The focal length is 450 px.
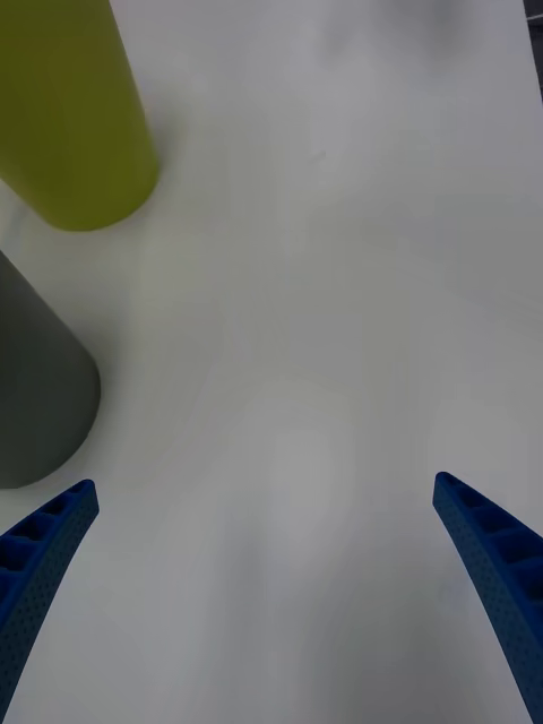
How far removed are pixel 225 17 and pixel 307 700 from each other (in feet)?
2.583

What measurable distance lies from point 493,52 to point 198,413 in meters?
0.547

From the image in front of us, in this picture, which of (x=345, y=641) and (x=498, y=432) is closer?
(x=345, y=641)

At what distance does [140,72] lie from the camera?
0.590 metres

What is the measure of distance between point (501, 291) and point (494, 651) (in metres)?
0.288

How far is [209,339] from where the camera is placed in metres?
0.420

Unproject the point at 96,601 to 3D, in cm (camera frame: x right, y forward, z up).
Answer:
(-13.5, 34.4, -18.5)

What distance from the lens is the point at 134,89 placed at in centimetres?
42.8

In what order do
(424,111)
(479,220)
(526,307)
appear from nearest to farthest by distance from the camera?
1. (526,307)
2. (479,220)
3. (424,111)

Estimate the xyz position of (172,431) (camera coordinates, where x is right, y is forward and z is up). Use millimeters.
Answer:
(-85, 390, -59)

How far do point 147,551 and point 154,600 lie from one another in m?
0.036

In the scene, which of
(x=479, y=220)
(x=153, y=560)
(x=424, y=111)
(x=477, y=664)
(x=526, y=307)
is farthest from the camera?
(x=424, y=111)

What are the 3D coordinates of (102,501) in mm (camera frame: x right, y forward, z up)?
(-142, 374, -116)

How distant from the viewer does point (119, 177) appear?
1.480ft

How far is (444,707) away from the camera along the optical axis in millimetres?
292

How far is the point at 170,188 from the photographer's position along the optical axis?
0.502 metres

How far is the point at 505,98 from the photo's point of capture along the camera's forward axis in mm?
494

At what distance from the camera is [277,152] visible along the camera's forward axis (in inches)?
19.78

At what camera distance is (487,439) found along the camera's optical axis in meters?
0.354

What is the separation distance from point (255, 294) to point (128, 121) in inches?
8.13

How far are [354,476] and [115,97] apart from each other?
0.392 meters

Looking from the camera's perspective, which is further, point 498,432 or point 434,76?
point 434,76

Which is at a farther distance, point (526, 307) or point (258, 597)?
point (526, 307)
